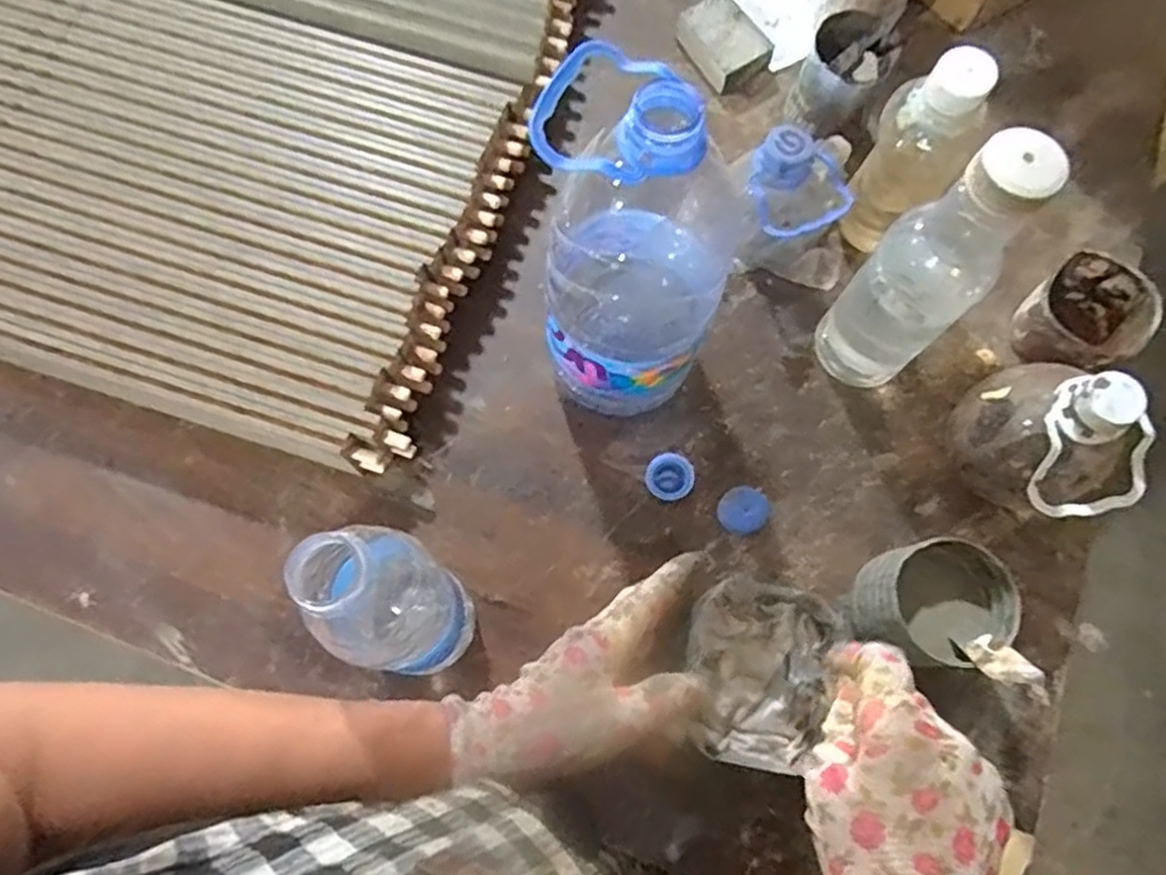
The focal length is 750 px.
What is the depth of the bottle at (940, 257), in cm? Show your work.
Endpoints: (820, 365), (1064, 148)
Real span: about 19.2 cm
Apparent span = sqrt((1064 - 820)^2 + (365 - 148)^2) = 327 px
Distance = focal length * real span / apparent span = 750 * 19.2 / 327 = 44.0 cm
